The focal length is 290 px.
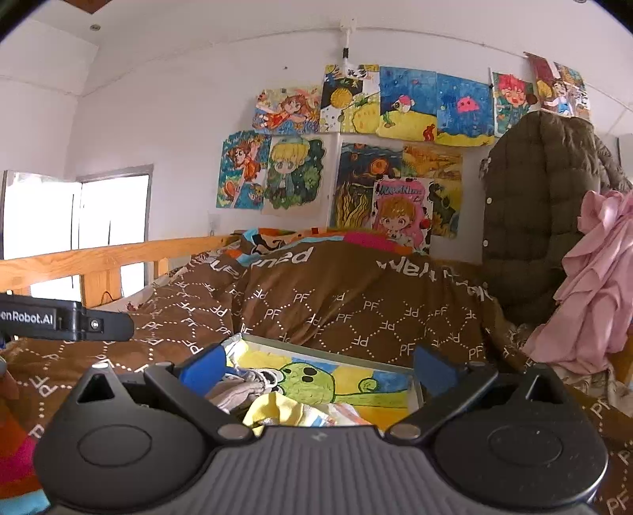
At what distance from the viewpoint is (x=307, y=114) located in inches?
46.38

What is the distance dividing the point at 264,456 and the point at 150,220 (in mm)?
1734

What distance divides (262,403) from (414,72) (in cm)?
138.0

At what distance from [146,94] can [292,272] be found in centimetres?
165.8

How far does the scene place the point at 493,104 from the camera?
984 mm

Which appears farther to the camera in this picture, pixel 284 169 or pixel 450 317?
pixel 284 169

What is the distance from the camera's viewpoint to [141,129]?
1.401 m

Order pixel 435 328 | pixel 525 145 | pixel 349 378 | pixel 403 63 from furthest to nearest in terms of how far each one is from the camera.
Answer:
pixel 403 63, pixel 525 145, pixel 435 328, pixel 349 378

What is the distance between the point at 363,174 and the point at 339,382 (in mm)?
916

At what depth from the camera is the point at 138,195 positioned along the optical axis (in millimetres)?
1463

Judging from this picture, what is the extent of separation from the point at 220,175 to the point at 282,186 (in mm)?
341

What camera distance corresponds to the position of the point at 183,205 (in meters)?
1.387

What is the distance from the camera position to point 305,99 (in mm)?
1170

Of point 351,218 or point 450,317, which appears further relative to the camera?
point 351,218

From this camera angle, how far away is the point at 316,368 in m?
0.534

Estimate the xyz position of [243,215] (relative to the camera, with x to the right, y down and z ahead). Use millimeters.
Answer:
(-359, -276, 1314)

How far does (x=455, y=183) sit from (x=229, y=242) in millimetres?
959

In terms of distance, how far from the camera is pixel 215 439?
5.3cm

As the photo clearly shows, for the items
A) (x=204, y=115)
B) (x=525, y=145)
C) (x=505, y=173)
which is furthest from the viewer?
(x=204, y=115)

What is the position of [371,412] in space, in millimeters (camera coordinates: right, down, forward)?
(83, 220, 432)

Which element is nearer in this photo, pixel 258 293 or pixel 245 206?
pixel 258 293

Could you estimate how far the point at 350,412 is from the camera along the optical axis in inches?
14.73

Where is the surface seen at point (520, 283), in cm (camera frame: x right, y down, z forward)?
(54.9, 2.2, 66.8)
